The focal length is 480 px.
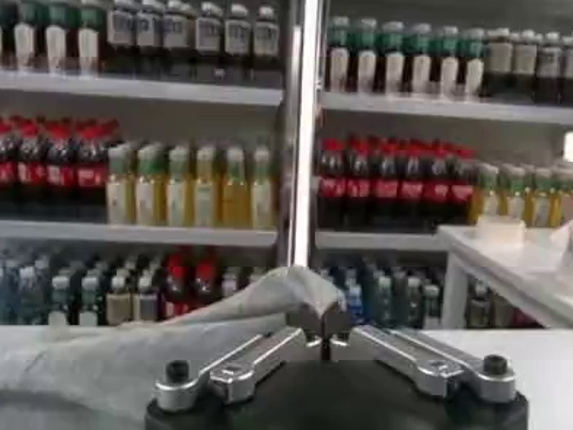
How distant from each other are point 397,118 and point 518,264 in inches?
31.14

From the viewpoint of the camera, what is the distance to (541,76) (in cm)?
127.8

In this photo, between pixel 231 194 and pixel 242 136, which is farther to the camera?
pixel 242 136

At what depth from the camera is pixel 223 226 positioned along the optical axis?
1.27 metres

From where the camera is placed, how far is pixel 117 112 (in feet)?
4.99

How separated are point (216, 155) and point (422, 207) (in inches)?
22.42

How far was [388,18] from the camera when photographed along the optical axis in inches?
58.83

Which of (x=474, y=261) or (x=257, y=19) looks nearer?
(x=474, y=261)

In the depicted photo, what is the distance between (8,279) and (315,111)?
87.9 centimetres

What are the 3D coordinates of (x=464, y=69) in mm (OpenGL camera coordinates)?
(478, 391, -1272)

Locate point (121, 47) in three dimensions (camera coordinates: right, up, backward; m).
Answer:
(-0.408, 0.417, -1.217)

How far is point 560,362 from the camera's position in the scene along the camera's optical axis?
46.5cm

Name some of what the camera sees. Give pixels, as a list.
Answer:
- grey shirt [57, 379]

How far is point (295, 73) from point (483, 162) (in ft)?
2.07

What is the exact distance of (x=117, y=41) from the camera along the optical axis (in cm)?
120.6

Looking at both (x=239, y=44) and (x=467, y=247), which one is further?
(x=239, y=44)

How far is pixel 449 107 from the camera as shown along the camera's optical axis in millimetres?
1239

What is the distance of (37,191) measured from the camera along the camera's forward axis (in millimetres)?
1228
